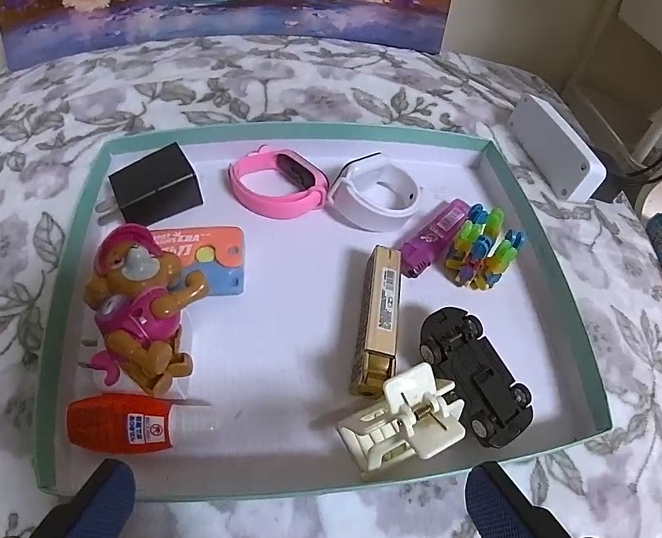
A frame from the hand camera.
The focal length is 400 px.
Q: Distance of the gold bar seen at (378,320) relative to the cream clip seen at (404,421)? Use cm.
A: 6.0cm.
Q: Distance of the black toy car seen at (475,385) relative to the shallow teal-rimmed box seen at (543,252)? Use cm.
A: 12.3cm.
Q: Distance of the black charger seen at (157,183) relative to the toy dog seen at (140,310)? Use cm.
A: 10.6cm.
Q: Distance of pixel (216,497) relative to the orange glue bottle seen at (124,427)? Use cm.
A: 5.4cm.
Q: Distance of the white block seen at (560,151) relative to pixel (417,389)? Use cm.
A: 29.1cm.
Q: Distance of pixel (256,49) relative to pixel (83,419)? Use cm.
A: 41.8cm.
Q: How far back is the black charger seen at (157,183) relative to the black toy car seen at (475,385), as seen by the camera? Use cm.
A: 4.7cm.
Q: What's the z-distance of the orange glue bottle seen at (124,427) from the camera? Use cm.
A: 14.9cm.
